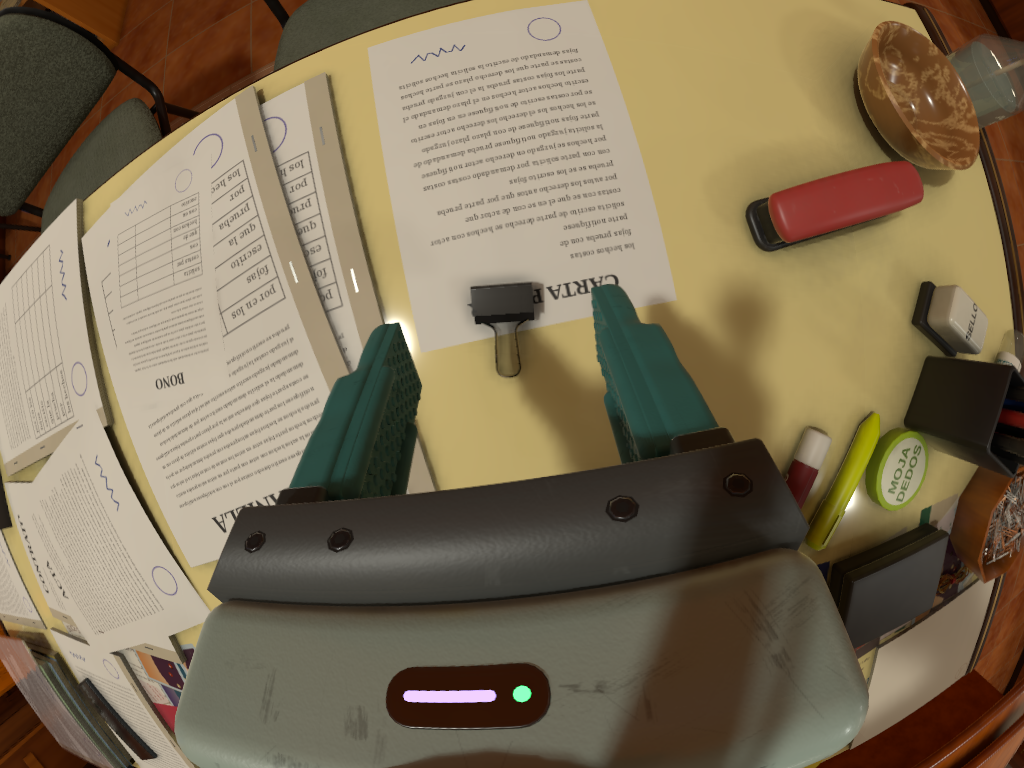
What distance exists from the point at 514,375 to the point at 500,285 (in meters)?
0.05

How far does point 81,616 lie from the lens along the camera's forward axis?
0.986 ft

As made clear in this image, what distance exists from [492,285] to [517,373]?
0.05 metres

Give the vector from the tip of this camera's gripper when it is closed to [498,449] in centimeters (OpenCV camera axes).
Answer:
(-0.4, 5.3, 10.2)

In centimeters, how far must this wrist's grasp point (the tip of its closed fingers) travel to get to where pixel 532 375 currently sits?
9.8

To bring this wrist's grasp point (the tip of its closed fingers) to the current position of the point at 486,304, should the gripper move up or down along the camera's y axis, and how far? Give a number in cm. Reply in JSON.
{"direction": "up", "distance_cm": 2.6}

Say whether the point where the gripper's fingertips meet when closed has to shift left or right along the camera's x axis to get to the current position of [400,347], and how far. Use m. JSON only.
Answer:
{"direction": "left", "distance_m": 0.032}

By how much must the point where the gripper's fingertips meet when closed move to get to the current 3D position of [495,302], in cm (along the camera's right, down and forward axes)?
(-0.5, -2.7, 7.7)

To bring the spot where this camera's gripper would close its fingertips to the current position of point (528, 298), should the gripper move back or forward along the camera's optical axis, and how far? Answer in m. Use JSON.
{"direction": "forward", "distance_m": 0.076}

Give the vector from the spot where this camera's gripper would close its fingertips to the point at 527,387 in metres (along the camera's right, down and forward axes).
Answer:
(0.012, 0.017, 0.097)

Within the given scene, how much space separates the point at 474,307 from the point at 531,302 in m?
0.03

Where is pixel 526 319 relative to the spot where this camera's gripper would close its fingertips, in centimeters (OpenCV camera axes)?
(1.1, -1.9, 8.5)

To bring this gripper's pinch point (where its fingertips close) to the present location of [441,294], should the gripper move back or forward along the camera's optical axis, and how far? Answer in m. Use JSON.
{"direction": "forward", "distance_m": 0.093}

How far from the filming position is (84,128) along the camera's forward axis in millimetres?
981

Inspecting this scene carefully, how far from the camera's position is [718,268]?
236 mm

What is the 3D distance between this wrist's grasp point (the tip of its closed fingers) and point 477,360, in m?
0.10

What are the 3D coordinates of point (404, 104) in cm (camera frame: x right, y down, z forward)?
(-6.6, -17.1, 23.2)

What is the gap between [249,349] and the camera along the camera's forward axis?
0.810ft

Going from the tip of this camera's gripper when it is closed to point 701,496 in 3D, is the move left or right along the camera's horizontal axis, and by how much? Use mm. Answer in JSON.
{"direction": "right", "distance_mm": 31}

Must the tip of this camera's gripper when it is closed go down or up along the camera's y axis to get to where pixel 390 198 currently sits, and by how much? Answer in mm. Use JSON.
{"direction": "up", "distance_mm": 93}
